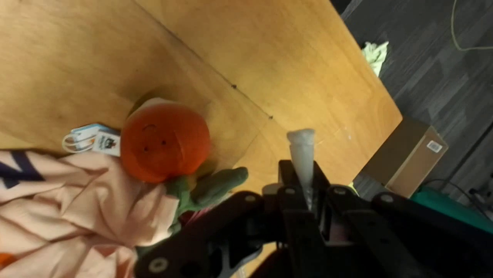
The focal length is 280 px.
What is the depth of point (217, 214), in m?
0.109
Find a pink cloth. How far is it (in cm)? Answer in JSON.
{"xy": [77, 216], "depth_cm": 23.6}
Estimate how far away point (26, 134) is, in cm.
24.9
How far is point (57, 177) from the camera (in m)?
0.251
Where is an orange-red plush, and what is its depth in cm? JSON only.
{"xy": [165, 148], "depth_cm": 23.5}
